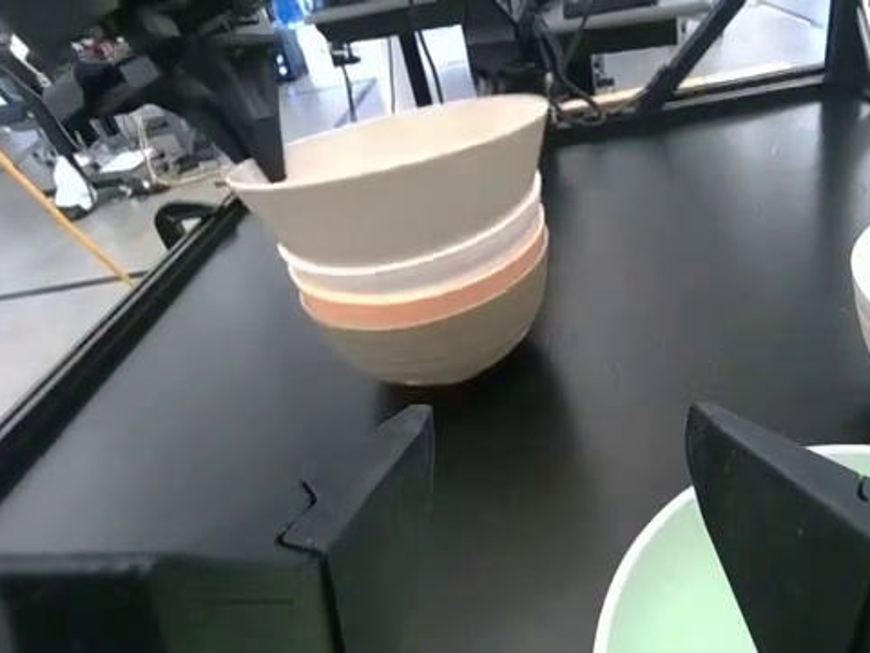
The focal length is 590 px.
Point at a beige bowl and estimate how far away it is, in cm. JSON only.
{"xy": [406, 180], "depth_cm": 26.0}
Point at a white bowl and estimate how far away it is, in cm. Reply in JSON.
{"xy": [472, 256], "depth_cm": 29.7}
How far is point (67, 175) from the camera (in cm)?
449.5
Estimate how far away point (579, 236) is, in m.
0.503
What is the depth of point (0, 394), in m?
2.434
